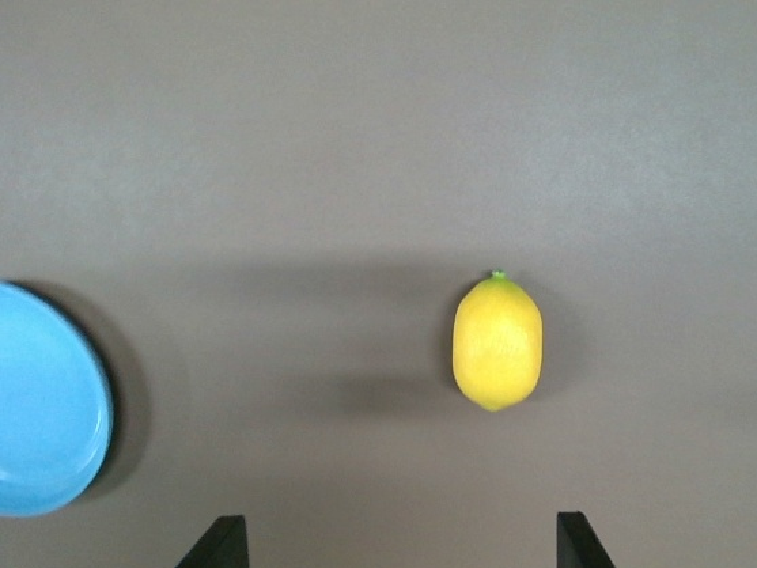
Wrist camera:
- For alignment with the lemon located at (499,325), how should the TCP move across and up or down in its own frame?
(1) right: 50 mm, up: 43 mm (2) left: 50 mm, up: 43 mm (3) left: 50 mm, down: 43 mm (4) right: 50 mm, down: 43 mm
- 1
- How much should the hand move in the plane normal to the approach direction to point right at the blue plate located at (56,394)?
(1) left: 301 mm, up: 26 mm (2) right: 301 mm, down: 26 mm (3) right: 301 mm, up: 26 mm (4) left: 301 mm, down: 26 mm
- 4
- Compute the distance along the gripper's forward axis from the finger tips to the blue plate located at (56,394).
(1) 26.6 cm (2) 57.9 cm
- 1
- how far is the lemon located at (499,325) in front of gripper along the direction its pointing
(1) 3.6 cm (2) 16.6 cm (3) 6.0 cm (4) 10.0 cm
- 2
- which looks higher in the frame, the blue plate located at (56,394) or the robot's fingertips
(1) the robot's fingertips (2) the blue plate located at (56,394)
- 2
